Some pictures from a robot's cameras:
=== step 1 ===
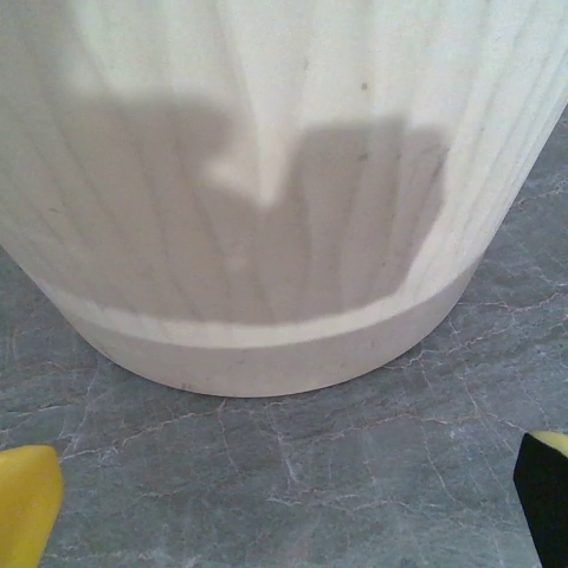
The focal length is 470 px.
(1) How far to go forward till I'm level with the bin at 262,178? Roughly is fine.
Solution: 23 millimeters.
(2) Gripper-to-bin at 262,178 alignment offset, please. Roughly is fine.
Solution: Left by 5 millimeters, then up by 51 millimeters.
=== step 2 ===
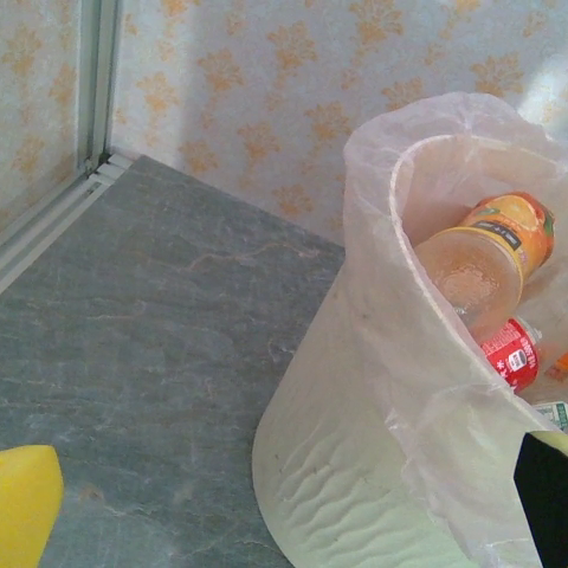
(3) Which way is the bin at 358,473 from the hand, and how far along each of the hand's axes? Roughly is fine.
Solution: Right by 41 millimeters, then down by 142 millimeters, then forward by 125 millimeters.
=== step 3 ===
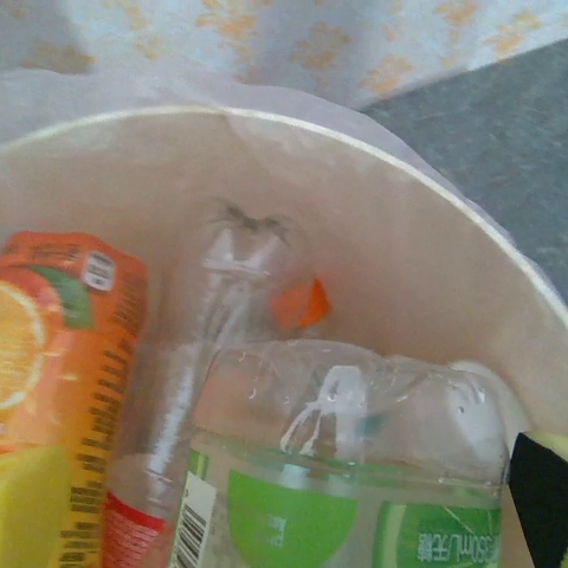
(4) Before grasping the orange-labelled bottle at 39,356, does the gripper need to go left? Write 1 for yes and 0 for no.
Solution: 1
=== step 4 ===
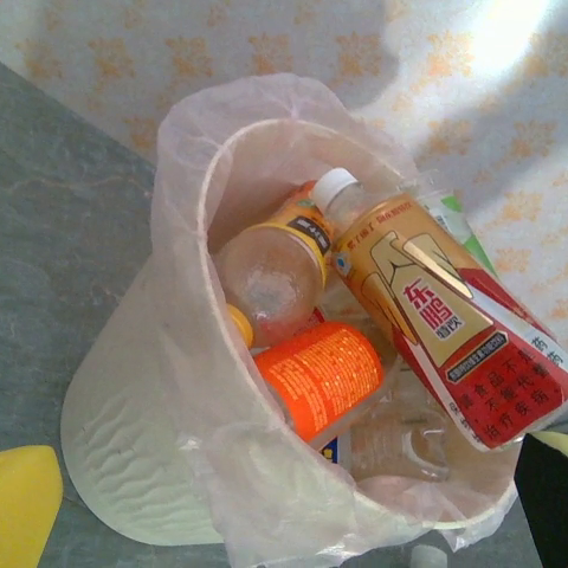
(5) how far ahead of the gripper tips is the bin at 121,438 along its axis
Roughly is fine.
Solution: 147 millimeters.
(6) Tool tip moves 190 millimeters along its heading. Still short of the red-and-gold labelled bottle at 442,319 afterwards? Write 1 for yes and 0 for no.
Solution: 0
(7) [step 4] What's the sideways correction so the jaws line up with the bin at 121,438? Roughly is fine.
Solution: Left by 102 millimeters.
